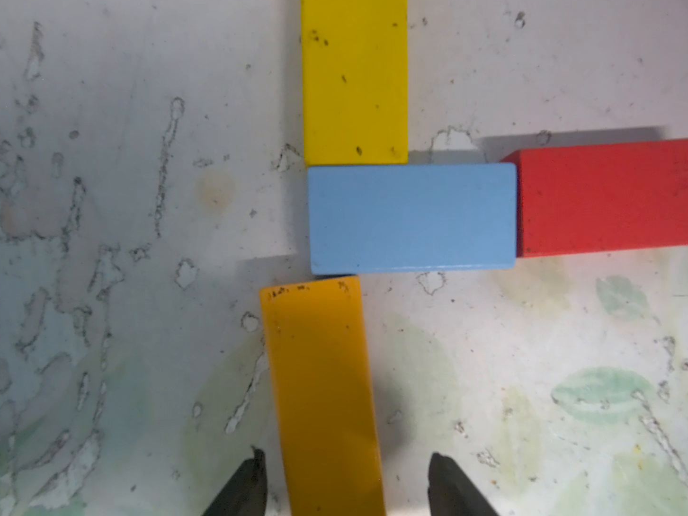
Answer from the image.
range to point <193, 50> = 10 cm.
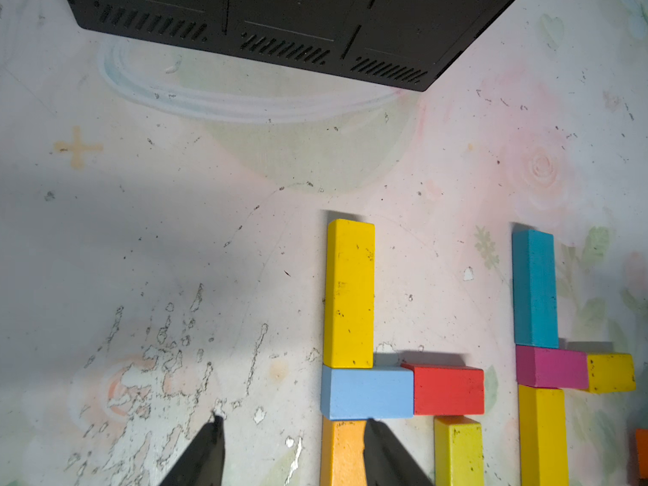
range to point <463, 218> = 25 cm.
